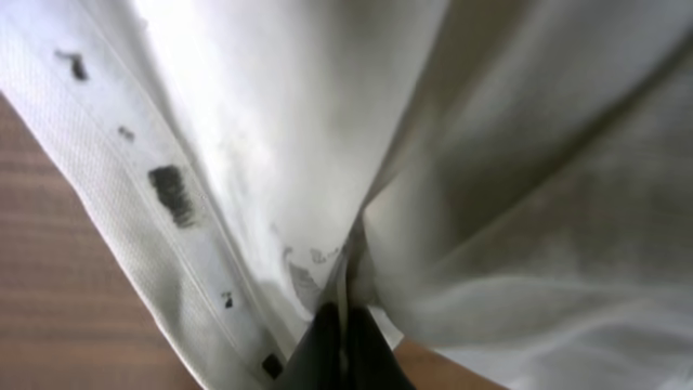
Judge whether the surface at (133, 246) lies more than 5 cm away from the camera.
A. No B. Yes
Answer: B. Yes
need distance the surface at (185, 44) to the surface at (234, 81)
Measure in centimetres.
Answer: 1.4 cm
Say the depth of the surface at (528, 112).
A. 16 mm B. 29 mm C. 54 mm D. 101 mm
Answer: D. 101 mm
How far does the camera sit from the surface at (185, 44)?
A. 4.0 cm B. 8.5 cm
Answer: B. 8.5 cm
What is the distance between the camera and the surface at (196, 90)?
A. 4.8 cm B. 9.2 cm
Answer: B. 9.2 cm
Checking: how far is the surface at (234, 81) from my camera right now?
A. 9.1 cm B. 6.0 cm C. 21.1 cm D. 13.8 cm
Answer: A. 9.1 cm
